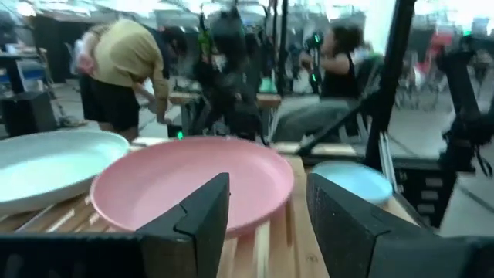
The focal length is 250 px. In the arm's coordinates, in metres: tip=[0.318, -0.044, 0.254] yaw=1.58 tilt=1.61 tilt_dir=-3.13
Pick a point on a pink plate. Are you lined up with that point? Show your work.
Pink plate: at (167, 159)
Going straight down, the gripper lands: below the picture
Offset right in the picture ≈ -0.103 m
Offset up in the picture ≈ 0.162 m
Picture right, in the arm's axes = (cos(yaw), sin(yaw)) = (cos(1.58), sin(1.58)) = (-0.009, 1.000)
Picture up, in the arm's axes = (-sin(yaw), cos(yaw)) = (-1.000, -0.009)
Move = offset right · picture right + offset up · picture up = -0.103 · (-0.009, 1.000) + 0.162 · (-1.000, -0.009) = (-0.161, -0.104) m
Goal = tip + move = (0.318, -0.044) + (-0.161, -0.104) = (0.157, -0.148) m
Length of the move = √((-0.161)² + (-0.104)²) = 0.192 m
Lined up (within 0.02 m)? 0.192 ≥ 0.02, so no
